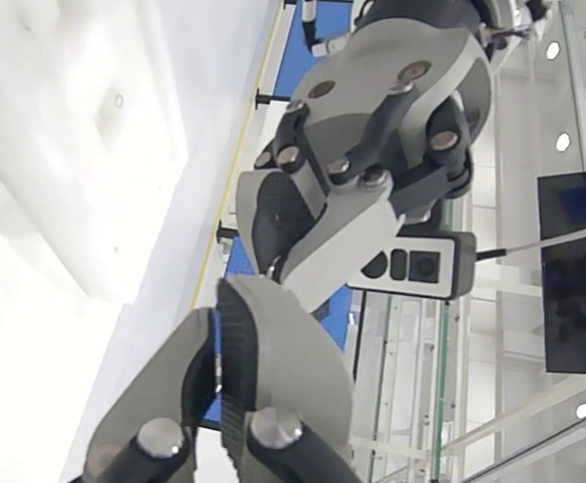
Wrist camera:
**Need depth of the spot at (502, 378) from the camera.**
479.2 centimeters

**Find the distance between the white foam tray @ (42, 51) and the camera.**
29.0 centimeters

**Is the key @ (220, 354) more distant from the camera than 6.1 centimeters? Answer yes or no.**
yes

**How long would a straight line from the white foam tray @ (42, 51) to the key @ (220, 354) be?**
26.5 centimeters

